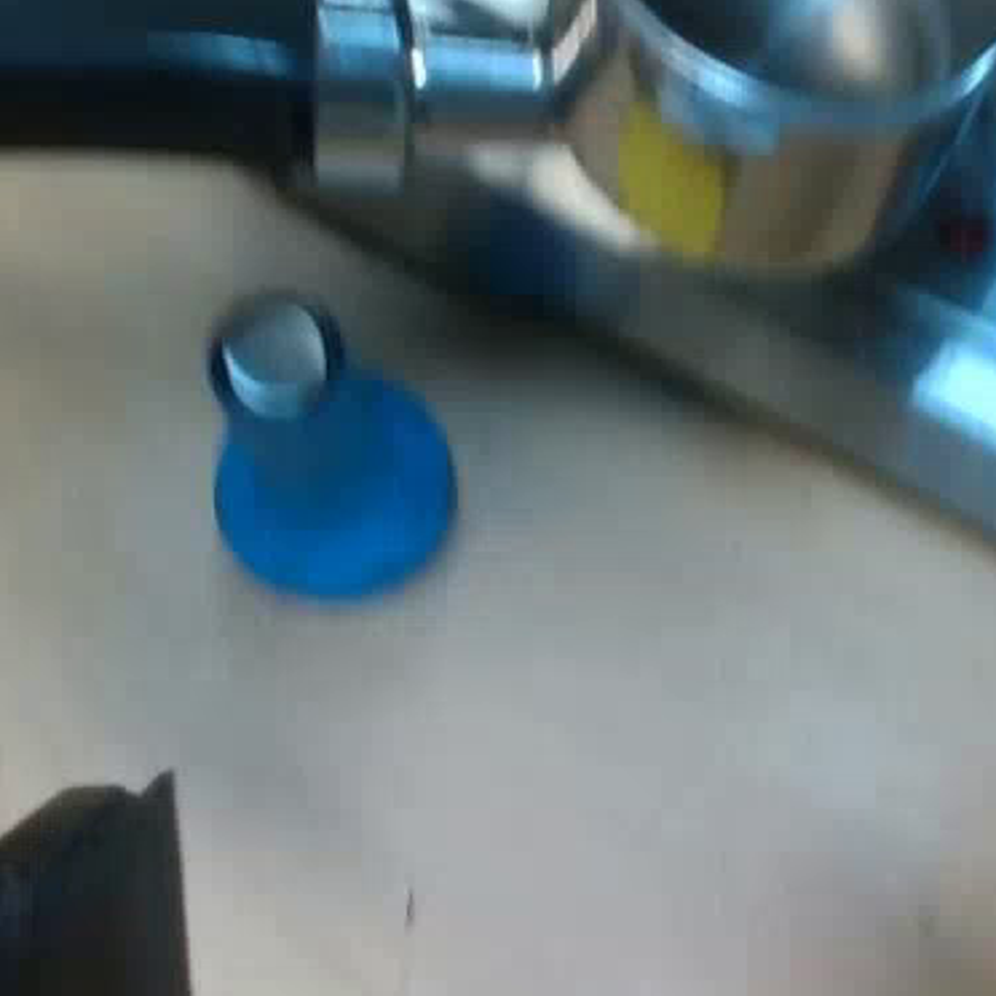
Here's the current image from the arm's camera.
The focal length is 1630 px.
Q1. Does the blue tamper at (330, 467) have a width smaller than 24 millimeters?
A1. No.

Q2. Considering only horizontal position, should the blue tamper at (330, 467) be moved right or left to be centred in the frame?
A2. Right.

